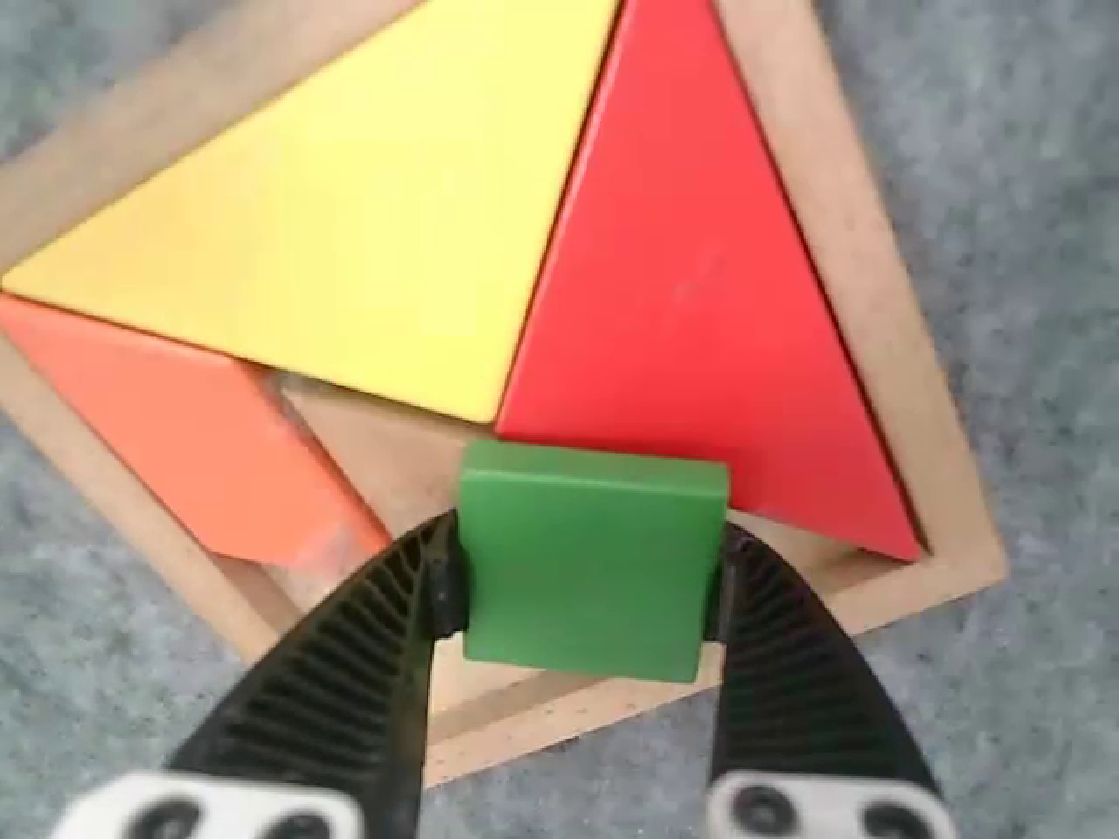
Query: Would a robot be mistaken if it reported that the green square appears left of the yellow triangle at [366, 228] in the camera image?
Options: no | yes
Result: yes
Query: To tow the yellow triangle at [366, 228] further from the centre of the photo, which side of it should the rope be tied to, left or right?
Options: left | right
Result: left
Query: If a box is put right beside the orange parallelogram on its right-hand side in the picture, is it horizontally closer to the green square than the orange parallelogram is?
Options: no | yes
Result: yes
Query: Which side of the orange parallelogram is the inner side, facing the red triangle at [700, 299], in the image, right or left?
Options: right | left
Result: right
